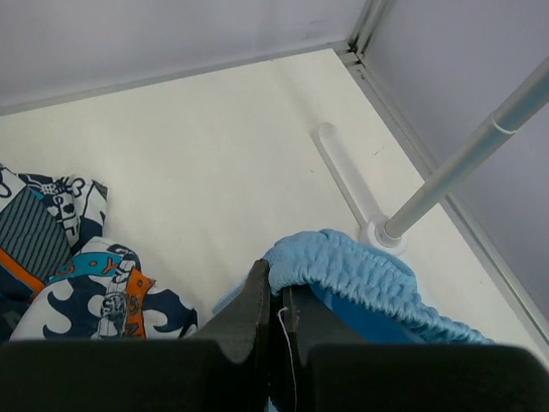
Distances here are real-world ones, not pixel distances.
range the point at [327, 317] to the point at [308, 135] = 513 mm
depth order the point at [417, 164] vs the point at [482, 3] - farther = the point at [417, 164]
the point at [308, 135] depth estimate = 587 mm
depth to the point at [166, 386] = 32 mm
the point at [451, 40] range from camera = 567 mm
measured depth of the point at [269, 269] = 136 mm
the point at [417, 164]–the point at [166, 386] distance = 636 mm
